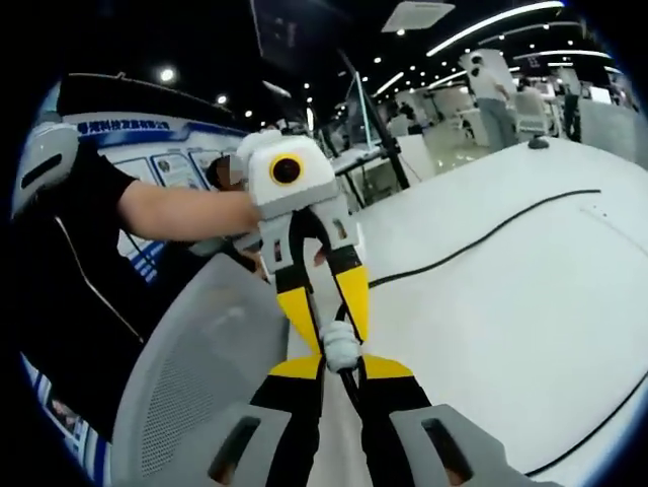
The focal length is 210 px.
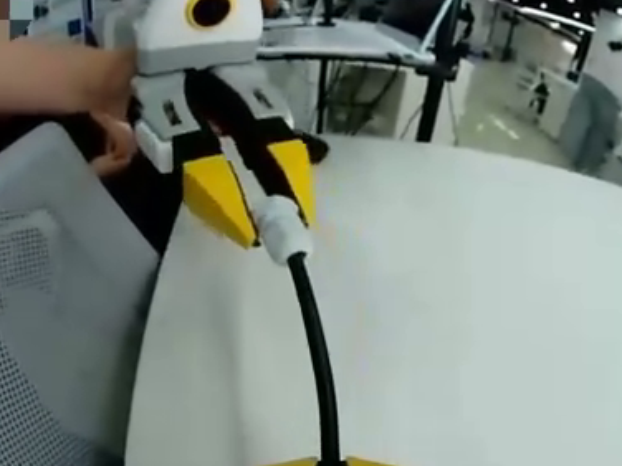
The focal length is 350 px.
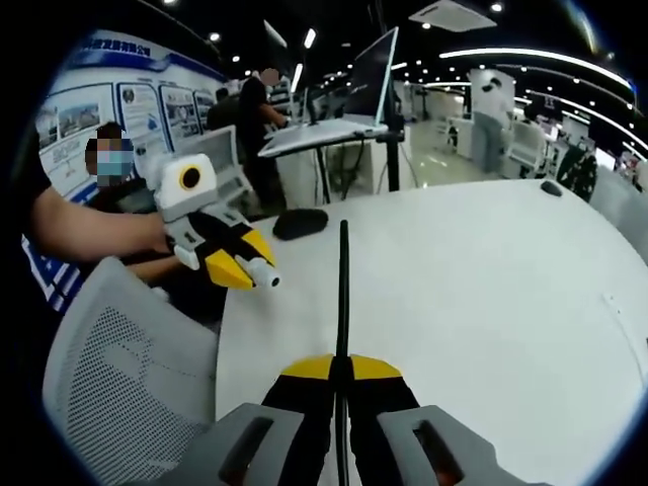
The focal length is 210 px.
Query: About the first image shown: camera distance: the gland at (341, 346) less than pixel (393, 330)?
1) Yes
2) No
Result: 1
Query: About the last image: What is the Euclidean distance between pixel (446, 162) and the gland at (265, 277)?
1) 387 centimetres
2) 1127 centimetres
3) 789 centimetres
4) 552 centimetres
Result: 1
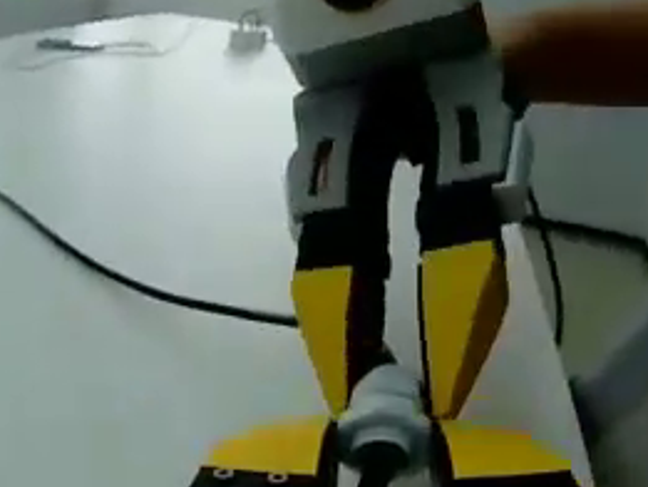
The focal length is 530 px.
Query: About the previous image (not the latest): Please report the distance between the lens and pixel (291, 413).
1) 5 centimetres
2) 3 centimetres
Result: 1
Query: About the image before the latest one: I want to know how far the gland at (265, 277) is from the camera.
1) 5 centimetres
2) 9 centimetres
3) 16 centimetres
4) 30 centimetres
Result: 3
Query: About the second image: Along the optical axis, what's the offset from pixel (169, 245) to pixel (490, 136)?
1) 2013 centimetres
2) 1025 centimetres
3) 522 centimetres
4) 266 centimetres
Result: 4
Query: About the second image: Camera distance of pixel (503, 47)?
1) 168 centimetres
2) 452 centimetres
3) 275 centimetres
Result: 2
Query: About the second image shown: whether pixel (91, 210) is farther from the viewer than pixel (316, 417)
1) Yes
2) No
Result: 1
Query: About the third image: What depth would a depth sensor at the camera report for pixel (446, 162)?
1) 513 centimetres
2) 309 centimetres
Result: 2
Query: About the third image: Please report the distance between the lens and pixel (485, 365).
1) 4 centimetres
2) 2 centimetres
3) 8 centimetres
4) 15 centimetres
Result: 4
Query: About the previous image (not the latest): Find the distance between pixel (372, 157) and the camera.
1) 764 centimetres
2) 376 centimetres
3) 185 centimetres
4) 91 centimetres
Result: 3
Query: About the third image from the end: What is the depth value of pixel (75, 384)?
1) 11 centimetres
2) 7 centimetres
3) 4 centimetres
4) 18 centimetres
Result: 4
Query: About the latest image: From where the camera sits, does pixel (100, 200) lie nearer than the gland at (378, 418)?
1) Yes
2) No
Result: 2
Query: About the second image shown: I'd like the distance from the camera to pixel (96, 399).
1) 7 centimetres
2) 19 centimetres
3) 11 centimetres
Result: 2
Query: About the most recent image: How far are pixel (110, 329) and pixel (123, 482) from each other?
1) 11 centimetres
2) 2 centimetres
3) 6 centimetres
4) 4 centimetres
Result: 1
